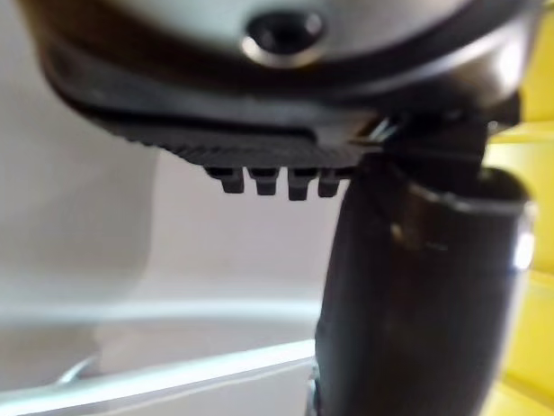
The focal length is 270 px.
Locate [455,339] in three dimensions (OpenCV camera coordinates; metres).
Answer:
(0.032, 0.024, 0.046)

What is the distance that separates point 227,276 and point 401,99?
0.589 meters

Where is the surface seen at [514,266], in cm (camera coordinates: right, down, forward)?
(3.9, 1.0, 4.2)

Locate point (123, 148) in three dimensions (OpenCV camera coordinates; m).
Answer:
(-0.324, -0.125, 0.589)

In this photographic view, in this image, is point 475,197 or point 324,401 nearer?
point 475,197

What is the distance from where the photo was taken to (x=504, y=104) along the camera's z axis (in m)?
0.048

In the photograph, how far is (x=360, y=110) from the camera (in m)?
0.049

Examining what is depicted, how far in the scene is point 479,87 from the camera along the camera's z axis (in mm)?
46

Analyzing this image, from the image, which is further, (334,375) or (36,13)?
(334,375)

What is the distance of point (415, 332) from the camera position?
0.048m

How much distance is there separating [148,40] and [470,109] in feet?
0.184

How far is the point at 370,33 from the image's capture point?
4.3cm

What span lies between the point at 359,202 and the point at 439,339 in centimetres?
2.9

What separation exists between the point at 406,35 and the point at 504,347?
5.4 cm

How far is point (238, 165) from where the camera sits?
83 mm

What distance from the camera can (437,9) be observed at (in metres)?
0.040

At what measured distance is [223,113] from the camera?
0.052 m

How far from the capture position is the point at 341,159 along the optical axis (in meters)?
0.070

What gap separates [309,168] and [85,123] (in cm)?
62.9

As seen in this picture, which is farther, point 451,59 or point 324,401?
point 324,401

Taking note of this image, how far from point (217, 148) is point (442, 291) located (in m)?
0.056
